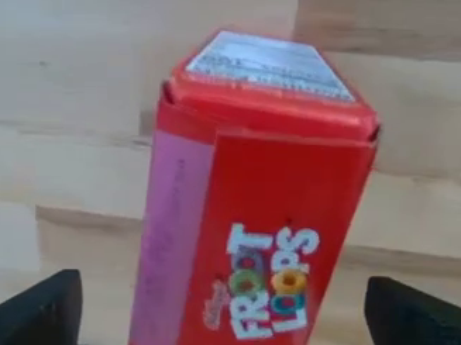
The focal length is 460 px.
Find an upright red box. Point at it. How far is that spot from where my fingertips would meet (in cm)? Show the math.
Where the fingertips would meet: pixel (227, 294), depth ≈ 10.9 cm
Upright red box: pixel (253, 233), depth ≈ 9.2 cm
Forward = object depth − fingertip depth = 9.2 − 10.9 = -1.7 cm
Right of the fingertips ≈ 0.3 cm
Down from the fingertips ≈ -1.5 cm
Distance = √(forward² + right² + down²) = √((-1.7)² + 0.3² + (-1.5)²) = 2.3 cm
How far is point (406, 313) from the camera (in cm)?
8.9
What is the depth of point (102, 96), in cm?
21.3
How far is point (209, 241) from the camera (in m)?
0.094
